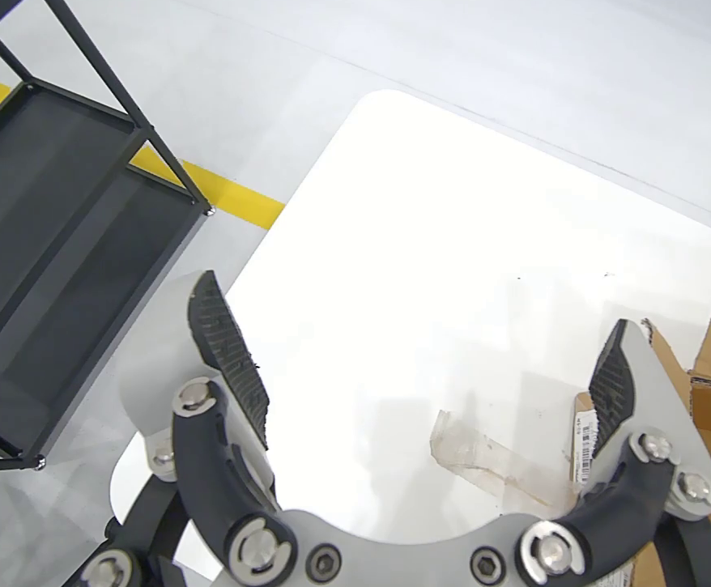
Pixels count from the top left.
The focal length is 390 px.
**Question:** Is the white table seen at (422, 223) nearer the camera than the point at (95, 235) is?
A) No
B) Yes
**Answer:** B)

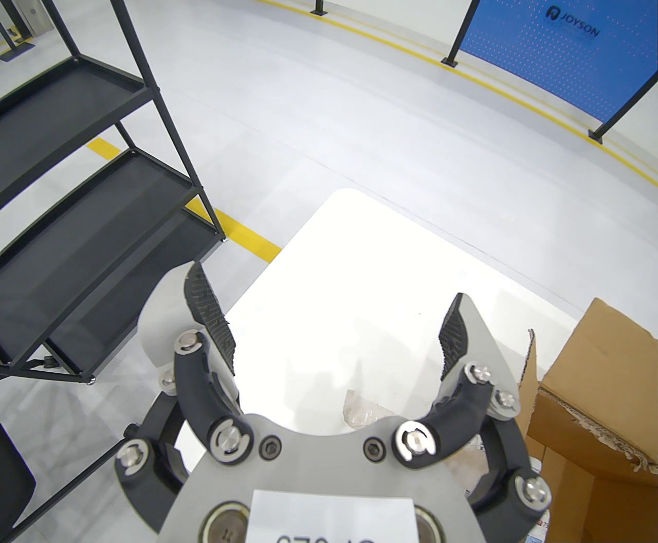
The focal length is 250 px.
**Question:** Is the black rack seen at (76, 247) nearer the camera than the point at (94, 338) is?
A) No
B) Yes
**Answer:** B)

